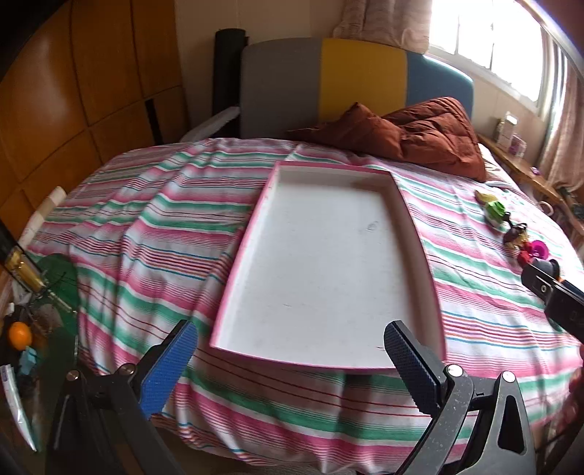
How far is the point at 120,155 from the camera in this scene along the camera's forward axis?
1.901ft

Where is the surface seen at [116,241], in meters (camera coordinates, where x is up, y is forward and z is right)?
(0.023, 0.279, -0.276)

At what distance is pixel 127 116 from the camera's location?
70.1 cm

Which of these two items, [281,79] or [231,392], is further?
[281,79]

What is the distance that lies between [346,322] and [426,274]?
98mm

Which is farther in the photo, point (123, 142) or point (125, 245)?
point (123, 142)

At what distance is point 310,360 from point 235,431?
88 millimetres

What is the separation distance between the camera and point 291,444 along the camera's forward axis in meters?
0.128

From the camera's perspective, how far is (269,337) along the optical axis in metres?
0.186

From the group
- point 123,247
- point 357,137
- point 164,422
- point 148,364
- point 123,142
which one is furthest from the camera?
point 123,142

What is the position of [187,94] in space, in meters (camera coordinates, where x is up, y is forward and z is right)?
(1.036, 1.056, -0.656)

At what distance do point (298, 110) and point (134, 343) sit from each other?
101.8cm

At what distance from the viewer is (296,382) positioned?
160mm

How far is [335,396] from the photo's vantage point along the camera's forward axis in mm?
151

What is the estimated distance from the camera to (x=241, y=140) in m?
0.506

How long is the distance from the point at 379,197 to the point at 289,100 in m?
0.797

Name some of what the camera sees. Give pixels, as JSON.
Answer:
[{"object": "orange", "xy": [20, 334]}]

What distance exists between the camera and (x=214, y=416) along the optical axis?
0.459 ft
